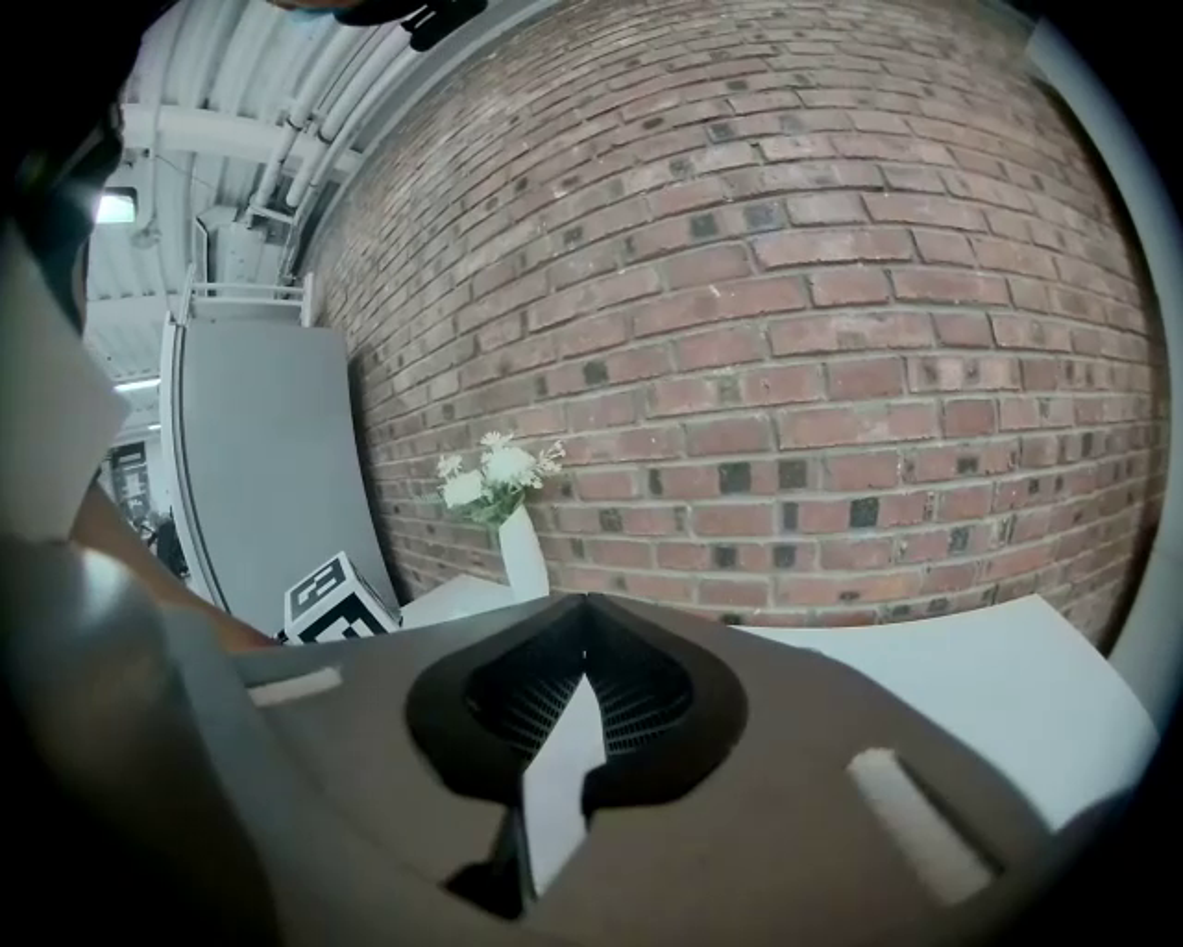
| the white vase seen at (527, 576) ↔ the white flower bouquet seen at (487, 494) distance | 19 cm. |
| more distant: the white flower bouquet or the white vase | The white vase. |
